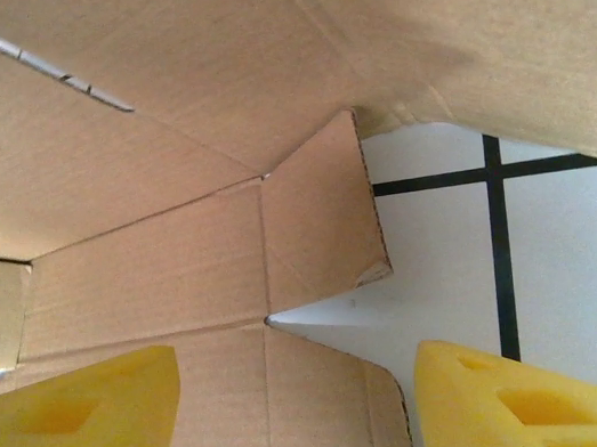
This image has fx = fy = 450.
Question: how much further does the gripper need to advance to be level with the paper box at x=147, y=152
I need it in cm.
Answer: 5.9 cm

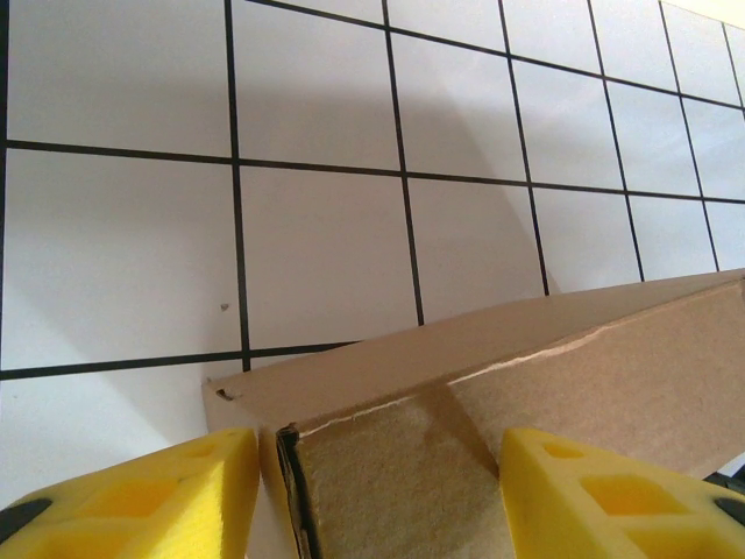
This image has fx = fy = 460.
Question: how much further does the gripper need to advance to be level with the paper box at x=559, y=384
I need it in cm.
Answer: 1.2 cm

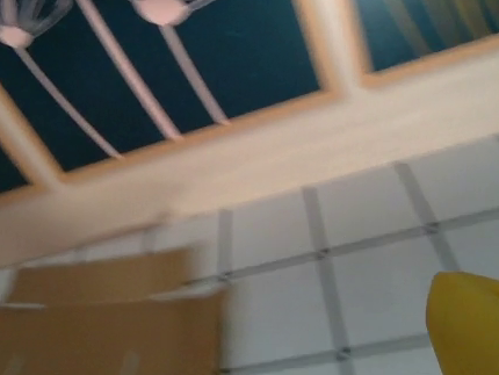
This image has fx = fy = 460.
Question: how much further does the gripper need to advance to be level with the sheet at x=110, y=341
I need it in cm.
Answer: 24.1 cm

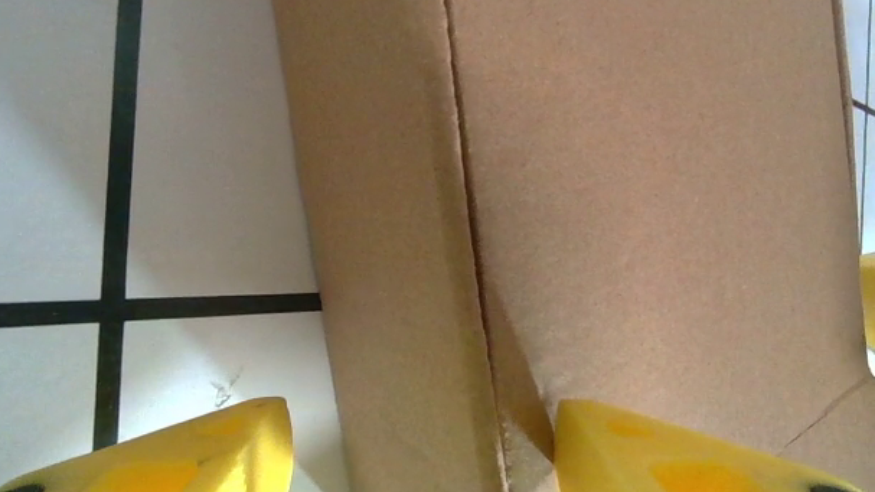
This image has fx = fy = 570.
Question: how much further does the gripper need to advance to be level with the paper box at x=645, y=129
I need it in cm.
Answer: 3.7 cm

